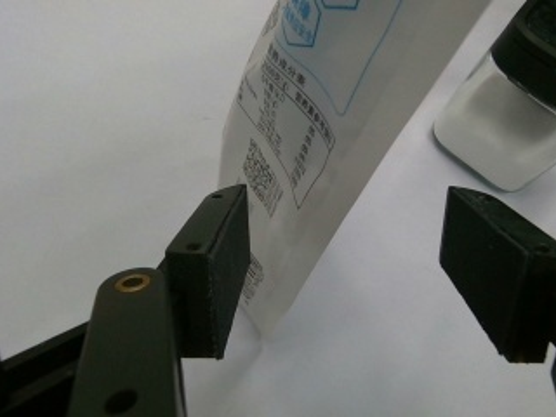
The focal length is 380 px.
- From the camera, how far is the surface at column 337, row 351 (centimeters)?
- about 16.4 cm
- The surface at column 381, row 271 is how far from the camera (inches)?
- about 7.4 in
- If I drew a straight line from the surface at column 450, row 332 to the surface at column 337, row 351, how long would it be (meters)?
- about 0.060 m
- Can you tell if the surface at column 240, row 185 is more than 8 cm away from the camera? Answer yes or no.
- yes
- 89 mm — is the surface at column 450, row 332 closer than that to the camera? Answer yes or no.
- no
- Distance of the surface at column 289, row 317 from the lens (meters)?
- about 0.169 m
